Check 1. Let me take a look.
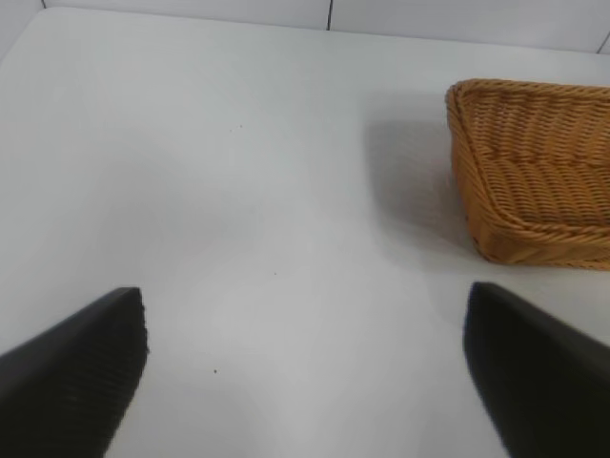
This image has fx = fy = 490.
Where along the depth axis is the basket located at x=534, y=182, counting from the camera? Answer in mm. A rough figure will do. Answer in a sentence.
It's 508 millimeters away.

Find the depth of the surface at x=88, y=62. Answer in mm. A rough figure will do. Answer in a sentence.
Its depth is about 592 millimeters.

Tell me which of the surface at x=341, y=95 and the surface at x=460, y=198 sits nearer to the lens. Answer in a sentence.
It looks like the surface at x=460, y=198 is nearer.

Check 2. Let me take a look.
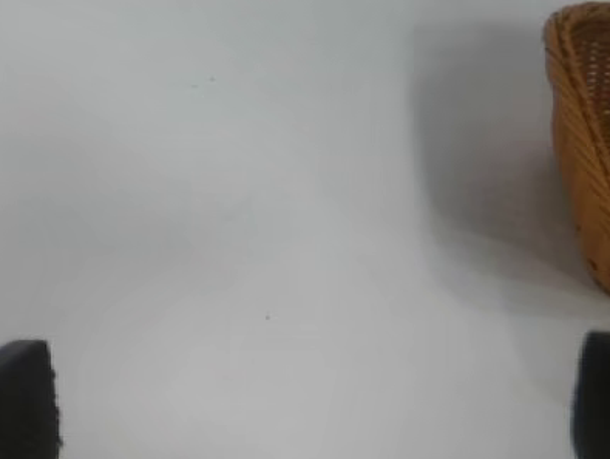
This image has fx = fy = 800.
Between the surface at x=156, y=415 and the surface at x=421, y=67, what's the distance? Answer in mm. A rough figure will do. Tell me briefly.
About 317 millimeters apart.

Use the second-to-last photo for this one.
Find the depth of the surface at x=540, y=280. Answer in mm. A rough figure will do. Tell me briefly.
Somewhere near 449 millimeters.

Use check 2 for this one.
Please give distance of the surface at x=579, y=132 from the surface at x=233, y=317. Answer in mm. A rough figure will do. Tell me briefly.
Somewhere around 211 millimeters.

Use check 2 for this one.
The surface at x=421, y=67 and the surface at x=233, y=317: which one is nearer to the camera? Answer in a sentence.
It looks like the surface at x=233, y=317 is nearer.

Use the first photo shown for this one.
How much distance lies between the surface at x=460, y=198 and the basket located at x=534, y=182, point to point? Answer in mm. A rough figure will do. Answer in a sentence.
I get 90 millimeters.

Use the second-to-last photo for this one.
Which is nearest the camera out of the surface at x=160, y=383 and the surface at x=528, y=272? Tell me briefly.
Looks like the surface at x=160, y=383.

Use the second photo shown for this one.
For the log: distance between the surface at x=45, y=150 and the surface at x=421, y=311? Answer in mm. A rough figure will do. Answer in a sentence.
The distance is about 249 millimeters.

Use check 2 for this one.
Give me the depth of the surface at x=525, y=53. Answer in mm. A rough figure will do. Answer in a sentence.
I'd estimate 593 millimeters.

